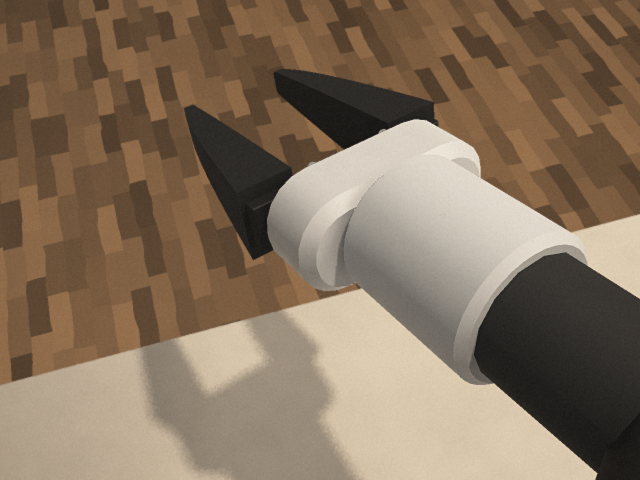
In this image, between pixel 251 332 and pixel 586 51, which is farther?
pixel 586 51

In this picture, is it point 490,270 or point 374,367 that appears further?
point 374,367

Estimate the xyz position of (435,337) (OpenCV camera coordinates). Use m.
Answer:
(0.036, 0.030, 0.224)

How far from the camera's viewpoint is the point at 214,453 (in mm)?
429

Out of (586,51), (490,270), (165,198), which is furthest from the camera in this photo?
(586,51)

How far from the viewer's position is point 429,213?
231 mm

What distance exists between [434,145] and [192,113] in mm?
130

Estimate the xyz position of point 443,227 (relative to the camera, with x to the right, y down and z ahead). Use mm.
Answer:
(39, -4, 225)

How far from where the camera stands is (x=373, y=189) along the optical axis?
248 mm

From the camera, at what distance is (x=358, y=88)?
331 mm

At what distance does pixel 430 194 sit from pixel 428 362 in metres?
0.249

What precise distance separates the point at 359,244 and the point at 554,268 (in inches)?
2.64

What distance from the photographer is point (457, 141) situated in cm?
27.5

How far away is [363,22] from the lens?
1761 mm

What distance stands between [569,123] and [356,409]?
1.266 m

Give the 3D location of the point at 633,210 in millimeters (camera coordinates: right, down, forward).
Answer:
(610, -57, 1404)

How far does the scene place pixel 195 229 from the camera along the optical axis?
4.544ft

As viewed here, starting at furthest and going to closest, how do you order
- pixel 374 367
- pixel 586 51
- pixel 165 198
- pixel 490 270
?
pixel 586 51 > pixel 165 198 > pixel 374 367 > pixel 490 270

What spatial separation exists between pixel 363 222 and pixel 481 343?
0.059 meters

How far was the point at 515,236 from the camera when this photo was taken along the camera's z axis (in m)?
0.214

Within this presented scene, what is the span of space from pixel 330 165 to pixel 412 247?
5.6 centimetres

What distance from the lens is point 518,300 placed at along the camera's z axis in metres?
0.207

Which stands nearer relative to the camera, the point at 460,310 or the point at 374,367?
the point at 460,310
